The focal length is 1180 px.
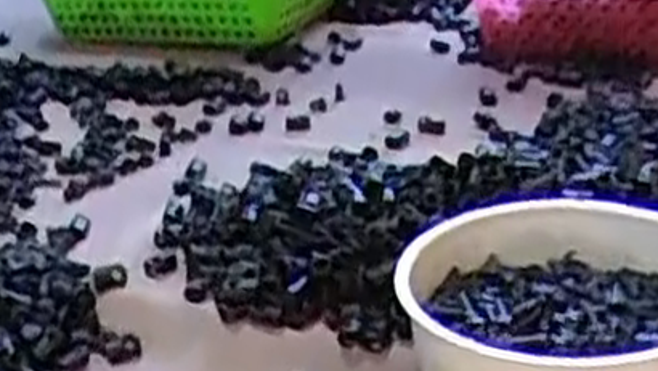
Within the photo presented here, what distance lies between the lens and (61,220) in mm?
778

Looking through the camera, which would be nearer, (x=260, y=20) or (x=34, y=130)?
(x=34, y=130)

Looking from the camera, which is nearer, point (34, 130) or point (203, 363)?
point (203, 363)

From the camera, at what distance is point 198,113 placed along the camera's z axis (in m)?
0.94

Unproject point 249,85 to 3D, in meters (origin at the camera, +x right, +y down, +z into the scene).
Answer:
(-0.068, -0.085, 1.001)

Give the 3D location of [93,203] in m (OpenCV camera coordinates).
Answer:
(-0.159, 0.012, 0.792)

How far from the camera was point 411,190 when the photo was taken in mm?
705

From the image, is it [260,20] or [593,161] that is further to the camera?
[260,20]

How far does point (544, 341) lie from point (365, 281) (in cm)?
10.8

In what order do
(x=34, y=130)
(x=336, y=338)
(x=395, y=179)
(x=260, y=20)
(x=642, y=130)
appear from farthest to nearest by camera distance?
(x=260, y=20)
(x=34, y=130)
(x=642, y=130)
(x=395, y=179)
(x=336, y=338)

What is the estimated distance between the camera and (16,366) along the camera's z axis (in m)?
0.63

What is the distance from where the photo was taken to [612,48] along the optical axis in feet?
3.44

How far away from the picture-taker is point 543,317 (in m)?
0.59

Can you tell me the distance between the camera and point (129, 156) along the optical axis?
0.88 metres

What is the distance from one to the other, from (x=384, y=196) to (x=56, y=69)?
454 millimetres

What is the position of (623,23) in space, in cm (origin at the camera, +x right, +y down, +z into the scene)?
(25.1, -13.9, 102.2)

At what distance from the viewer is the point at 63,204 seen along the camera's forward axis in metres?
0.80

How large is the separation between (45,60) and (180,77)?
0.504 feet

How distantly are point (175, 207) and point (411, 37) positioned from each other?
16.08 inches

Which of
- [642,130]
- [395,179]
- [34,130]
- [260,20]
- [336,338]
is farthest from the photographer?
[260,20]

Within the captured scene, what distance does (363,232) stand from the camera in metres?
0.67

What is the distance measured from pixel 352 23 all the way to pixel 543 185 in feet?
1.55

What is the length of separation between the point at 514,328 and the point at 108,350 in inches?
8.91
